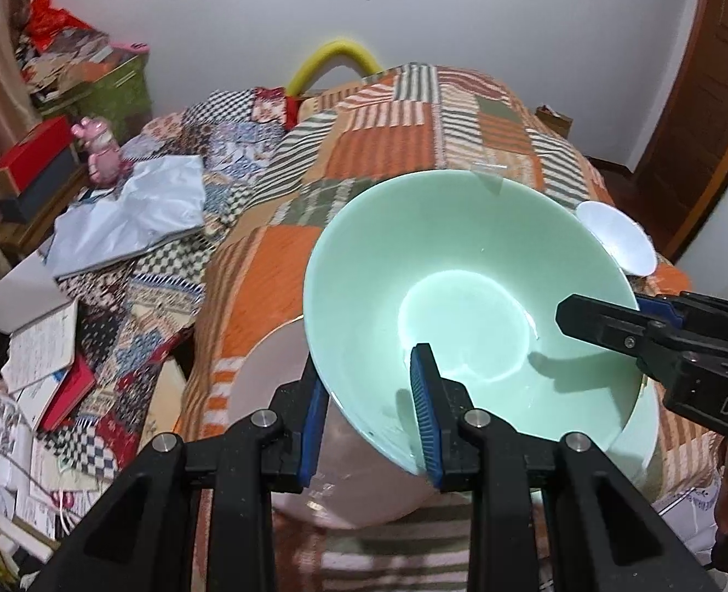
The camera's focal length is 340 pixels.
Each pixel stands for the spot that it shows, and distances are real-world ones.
The point at (439,336) lies at a distance from the point at (370,377) of about 4.3 centimeters.
Of the two, the point at (531,447) and the point at (274,230), the one nearest the camera is the point at (531,447).
The distance from the camera to the point at (370,377) is 13.5 centimeters.
From where the picture was taken, the point at (396,281) is about 16.2 centimeters away.
Measured from the camera, the closer of the point at (103,171) and the point at (481,273) is the point at (481,273).
Seen from the camera, the point at (439,336) lies at a depth of 15.9 centimeters.
